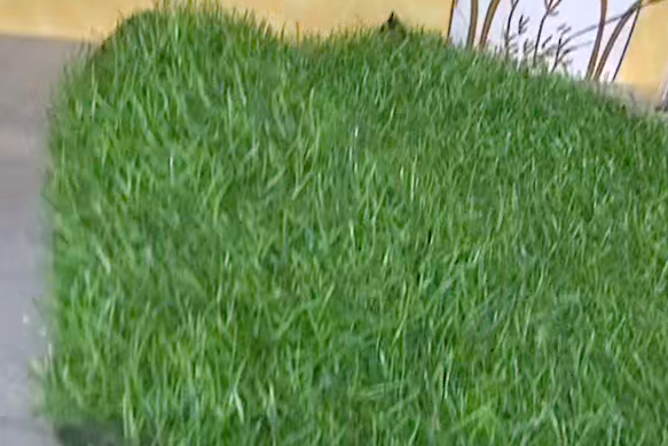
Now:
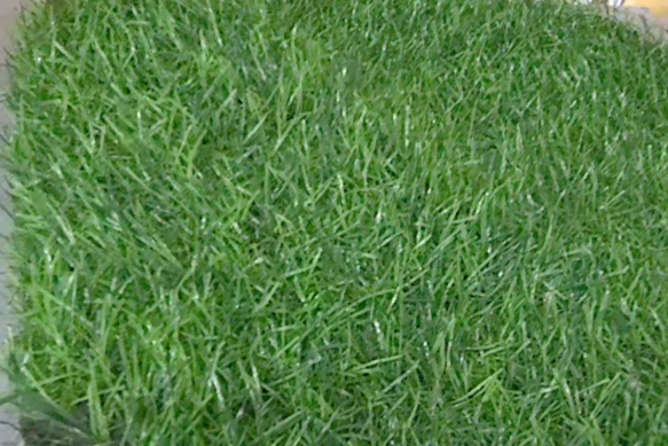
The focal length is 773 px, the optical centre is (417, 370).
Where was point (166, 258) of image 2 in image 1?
[194, 288]
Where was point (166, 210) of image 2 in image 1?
[194, 246]
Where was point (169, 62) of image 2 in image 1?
[198, 117]
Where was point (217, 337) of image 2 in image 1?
[237, 359]
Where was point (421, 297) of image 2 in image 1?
[422, 333]
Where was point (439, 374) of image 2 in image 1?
[437, 402]
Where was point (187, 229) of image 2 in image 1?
[212, 264]
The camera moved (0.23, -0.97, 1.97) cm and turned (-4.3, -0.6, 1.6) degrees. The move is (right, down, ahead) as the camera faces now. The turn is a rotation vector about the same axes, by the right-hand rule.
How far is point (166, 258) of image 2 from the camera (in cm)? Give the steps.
Same point in image 1: (194, 288)
Lens distortion: small, but non-square pixels can throw off triangulation
Depth by eye ≈ 20.6 cm
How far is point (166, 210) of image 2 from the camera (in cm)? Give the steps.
Same point in image 1: (194, 246)
Lens distortion: small, but non-square pixels can throw off triangulation
Depth by eye ≈ 22.0 cm
